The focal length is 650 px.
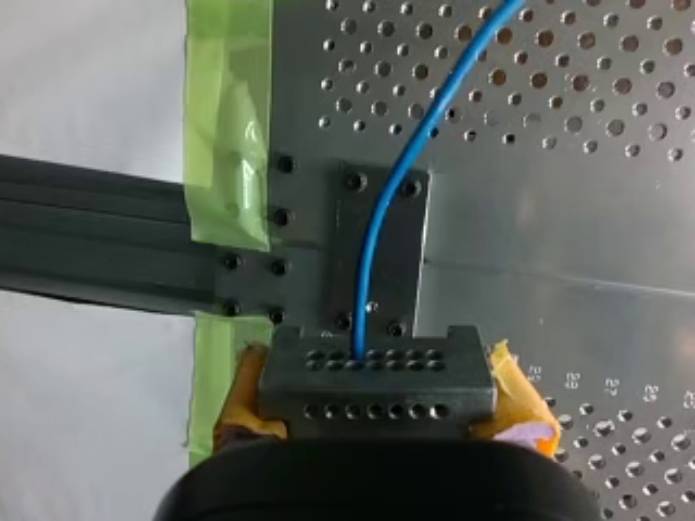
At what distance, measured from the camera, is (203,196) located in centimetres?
38.3

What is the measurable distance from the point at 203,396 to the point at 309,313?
92 mm

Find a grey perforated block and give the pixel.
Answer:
(378, 376)

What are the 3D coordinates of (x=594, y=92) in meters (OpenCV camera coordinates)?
(0.122, -0.083, 0.324)

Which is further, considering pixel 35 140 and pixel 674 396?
pixel 35 140

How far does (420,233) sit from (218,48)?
152mm

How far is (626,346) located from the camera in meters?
0.343

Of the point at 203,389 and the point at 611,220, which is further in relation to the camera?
the point at 203,389

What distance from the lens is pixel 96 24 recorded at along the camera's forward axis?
0.385 meters

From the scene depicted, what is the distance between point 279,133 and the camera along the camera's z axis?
0.369 m

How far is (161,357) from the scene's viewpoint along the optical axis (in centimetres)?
41.6

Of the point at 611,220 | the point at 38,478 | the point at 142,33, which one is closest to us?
the point at 611,220

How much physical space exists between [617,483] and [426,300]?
0.147 metres

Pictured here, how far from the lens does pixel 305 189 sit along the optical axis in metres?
0.372

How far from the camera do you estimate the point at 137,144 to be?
0.387 m

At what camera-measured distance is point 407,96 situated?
34.8 cm

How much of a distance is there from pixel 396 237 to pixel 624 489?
7.39 inches

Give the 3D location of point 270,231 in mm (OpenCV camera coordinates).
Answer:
(-45, -17, 381)
